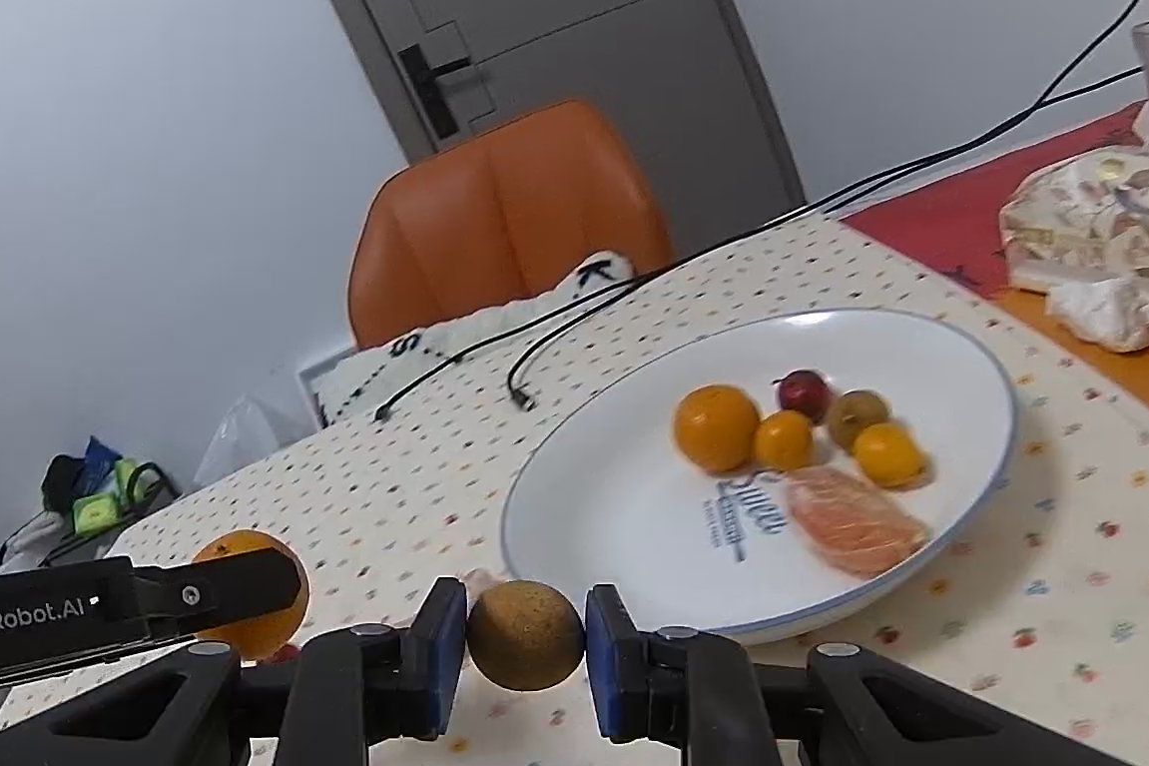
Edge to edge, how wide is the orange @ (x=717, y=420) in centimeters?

3.5

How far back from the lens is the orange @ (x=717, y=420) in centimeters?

30.9

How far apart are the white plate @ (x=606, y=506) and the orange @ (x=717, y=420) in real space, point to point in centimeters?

6.3

